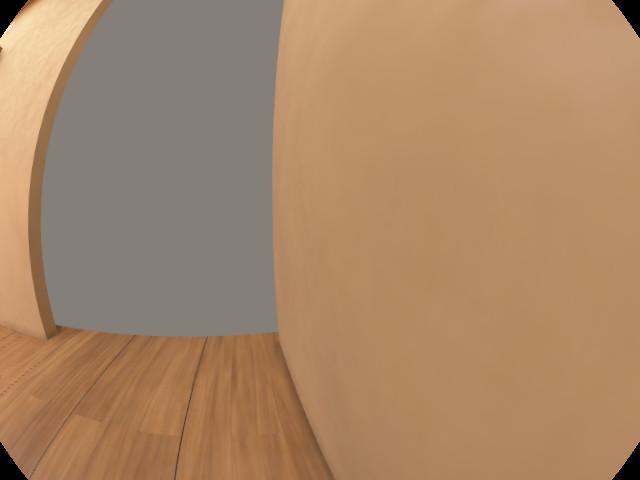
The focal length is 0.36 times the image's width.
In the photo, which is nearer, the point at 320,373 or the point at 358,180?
the point at 358,180

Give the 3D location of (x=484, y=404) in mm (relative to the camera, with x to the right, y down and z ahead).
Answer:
(78, 78, 68)

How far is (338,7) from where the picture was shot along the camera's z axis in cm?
18.8

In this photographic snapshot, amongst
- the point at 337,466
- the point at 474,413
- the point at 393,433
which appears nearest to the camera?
the point at 474,413

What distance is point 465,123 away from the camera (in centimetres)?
8.2

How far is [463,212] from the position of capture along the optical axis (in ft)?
0.301

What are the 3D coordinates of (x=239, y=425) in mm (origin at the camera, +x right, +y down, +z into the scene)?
(-204, 471, 418)

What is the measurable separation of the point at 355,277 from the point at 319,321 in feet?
0.484

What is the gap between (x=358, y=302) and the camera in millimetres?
201

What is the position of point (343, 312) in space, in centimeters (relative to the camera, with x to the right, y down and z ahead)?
(2.5, 7.8, 23.5)

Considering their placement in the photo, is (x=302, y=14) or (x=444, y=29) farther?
(x=302, y=14)

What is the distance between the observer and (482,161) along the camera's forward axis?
7.8 centimetres

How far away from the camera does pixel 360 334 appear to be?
0.197m

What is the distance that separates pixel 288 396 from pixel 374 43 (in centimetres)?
76.5

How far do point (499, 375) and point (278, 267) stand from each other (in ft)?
2.369

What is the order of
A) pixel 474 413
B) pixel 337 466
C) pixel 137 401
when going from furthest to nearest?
pixel 137 401 > pixel 337 466 > pixel 474 413

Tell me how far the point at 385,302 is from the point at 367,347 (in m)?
0.056

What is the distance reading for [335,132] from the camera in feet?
0.770

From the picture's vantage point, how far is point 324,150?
0.893 ft

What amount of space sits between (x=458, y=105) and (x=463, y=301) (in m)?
0.096

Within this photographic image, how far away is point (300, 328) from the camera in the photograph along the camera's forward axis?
457mm

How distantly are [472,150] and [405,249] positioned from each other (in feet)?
0.241

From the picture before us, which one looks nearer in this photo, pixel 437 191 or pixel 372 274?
pixel 437 191
